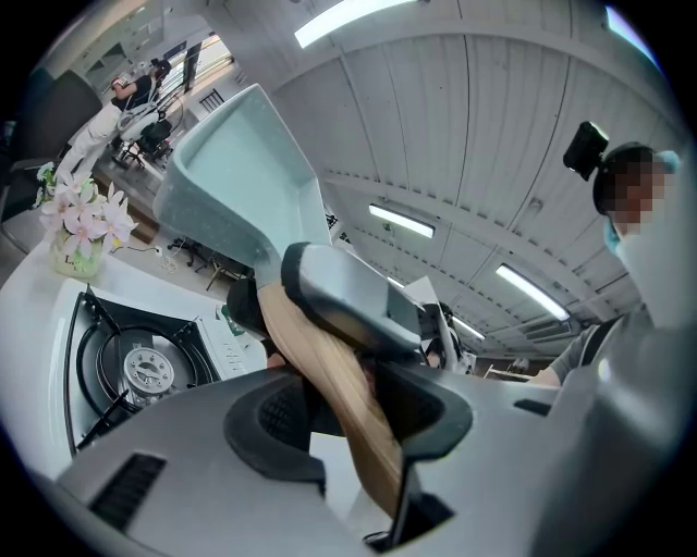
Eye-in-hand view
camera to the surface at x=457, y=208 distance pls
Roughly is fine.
6ft
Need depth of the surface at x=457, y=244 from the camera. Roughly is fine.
8ft
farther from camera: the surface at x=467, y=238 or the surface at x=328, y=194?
the surface at x=328, y=194
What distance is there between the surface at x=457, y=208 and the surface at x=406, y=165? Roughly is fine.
3ft
